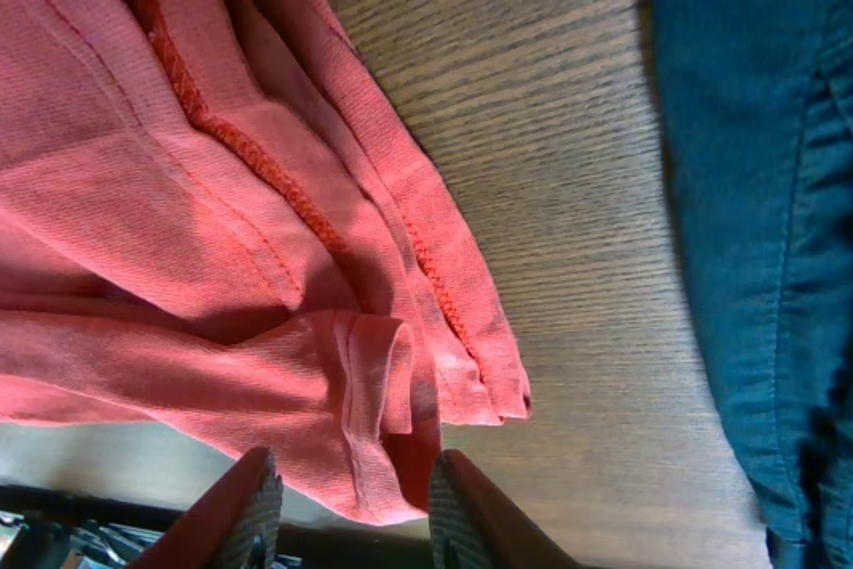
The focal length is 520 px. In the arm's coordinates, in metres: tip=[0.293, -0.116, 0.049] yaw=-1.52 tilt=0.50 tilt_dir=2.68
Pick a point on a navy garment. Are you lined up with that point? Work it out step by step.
Navy garment: pixel (759, 58)
Spot straight below the gripper: (385, 356)
Error right in the image ≈ 0.046 m
Error up in the image ≈ 0.060 m
Image right, in the arm's axes = (cos(yaw), sin(yaw)) = (cos(-1.52), sin(-1.52)) = (0.051, -0.999)
Image up, in the arm's axes = (-sin(yaw), cos(yaw)) = (0.999, 0.051)
Move = error right × image right + error up × image up = 0.046 × (0.051, -0.999) + 0.060 × (0.999, 0.051) = (0.062, -0.043) m
New position = tip + move = (0.293, -0.116) + (0.062, -0.043) = (0.355, -0.159) m
Length of the move = √(0.062² + (-0.043)²) = 0.075 m
Lined up (within 0.02 m)? 0.075 ≥ 0.02, so no
